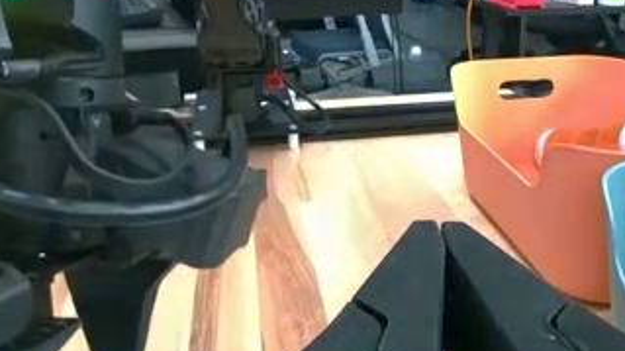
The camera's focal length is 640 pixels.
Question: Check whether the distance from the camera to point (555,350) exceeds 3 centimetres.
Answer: yes

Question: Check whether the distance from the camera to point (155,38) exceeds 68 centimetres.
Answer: yes

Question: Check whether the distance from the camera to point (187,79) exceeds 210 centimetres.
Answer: no

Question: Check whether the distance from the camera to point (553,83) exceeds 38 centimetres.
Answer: yes

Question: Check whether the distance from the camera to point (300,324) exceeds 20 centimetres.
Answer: yes

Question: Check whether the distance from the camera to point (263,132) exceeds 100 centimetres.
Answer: no

